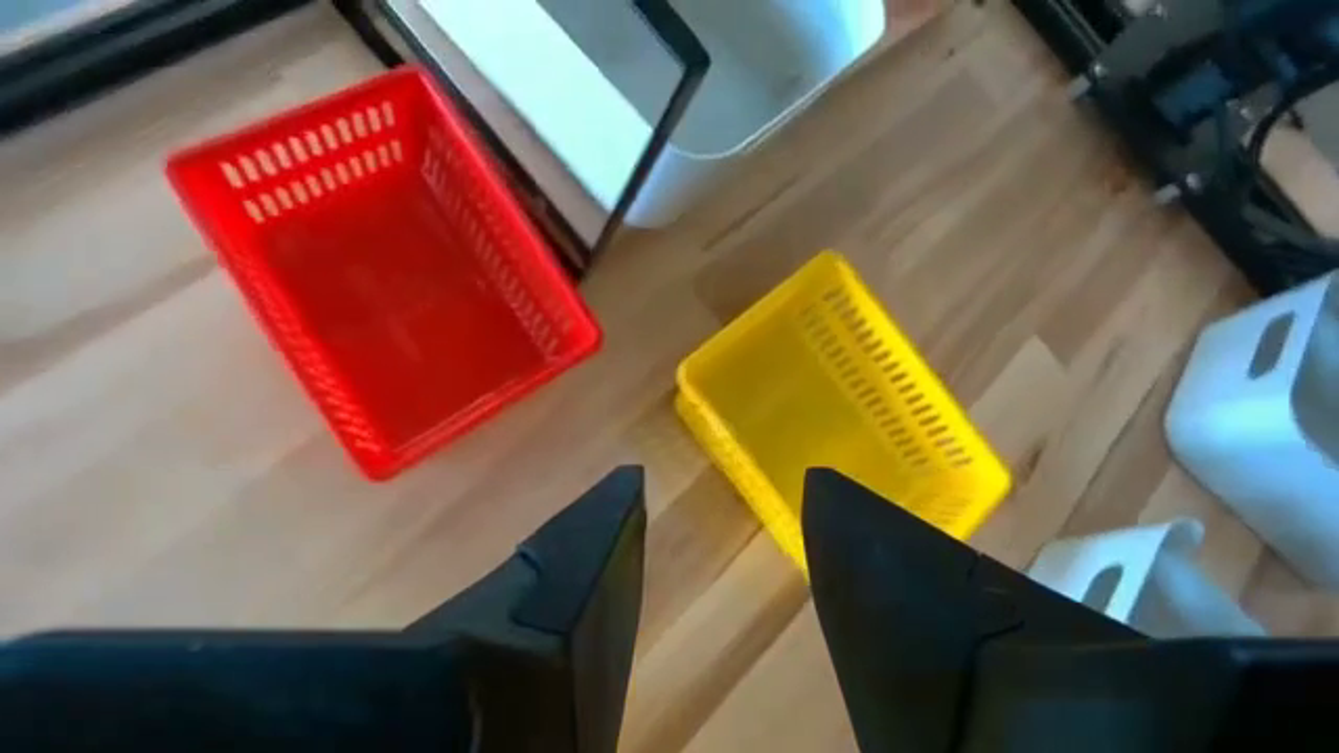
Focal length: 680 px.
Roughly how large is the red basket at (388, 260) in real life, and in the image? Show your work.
True span: about 15.1 cm
Edges: (291, 114), (489, 414)
Span in pixels = sqrt((489 - 291)^2 + (414 - 114)^2) = 359 px
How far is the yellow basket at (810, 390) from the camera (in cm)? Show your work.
True span: about 11.4 cm
Edges: (752, 506), (928, 368)
Span in pixels = sqrt((928 - 752)^2 + (506 - 368)^2) = 224 px
Depth = focal length * true span / span in pixels = 680 * 11.4 / 224 = 34.6 cm
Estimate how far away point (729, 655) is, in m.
0.337
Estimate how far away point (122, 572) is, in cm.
27.1
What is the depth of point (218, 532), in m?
0.284
